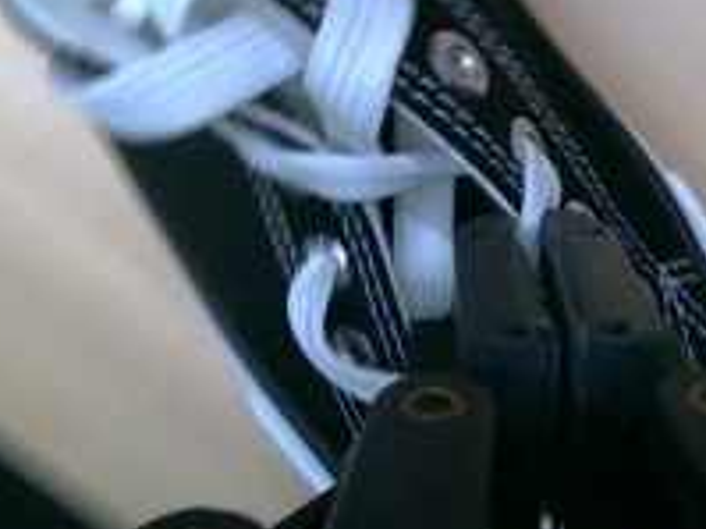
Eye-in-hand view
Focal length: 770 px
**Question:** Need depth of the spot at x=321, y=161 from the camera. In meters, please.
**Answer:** Looks like 0.125m.

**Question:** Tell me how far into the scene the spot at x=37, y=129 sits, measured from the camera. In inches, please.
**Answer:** 7.0in, roughly.

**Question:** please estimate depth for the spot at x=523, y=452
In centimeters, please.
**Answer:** 7.9cm, roughly.

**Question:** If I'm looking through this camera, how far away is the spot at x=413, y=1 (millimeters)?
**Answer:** About 122mm.

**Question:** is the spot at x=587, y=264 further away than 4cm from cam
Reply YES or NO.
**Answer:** YES

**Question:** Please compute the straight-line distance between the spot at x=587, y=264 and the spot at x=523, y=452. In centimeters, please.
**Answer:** Straight line: 2.6cm.

